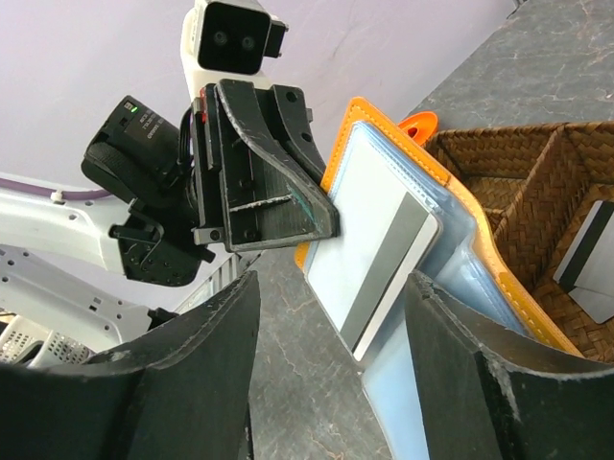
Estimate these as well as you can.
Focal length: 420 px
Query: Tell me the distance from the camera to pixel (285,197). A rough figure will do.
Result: 0.21 m
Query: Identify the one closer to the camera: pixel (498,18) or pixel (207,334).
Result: Pixel (207,334)
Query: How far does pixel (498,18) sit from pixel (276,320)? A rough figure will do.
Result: 0.66 m
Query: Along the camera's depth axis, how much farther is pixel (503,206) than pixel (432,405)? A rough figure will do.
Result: 0.32 m
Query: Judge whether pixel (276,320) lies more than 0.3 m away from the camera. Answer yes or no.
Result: Yes
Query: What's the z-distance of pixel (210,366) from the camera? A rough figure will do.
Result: 0.09 m
